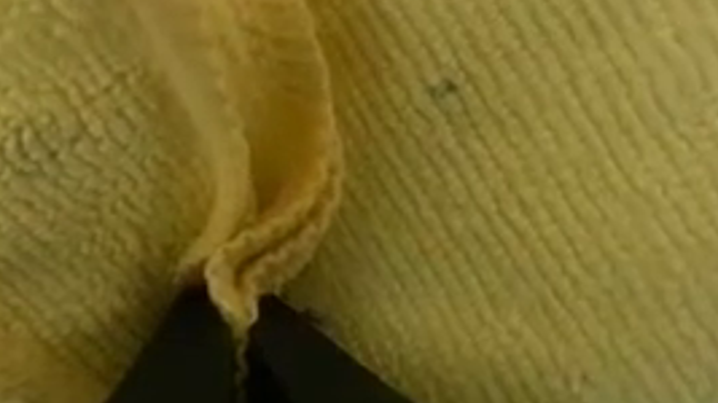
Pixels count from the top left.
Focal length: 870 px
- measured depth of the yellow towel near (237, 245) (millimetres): 97
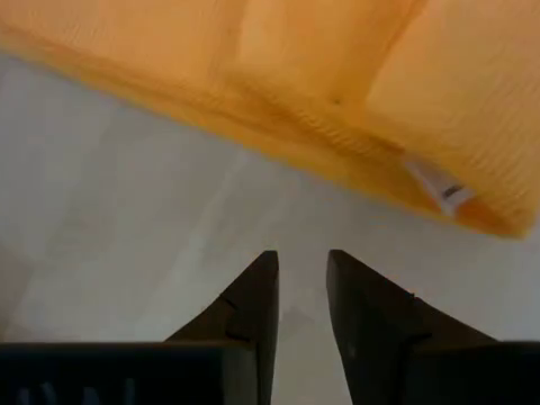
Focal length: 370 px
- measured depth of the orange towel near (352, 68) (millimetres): 116
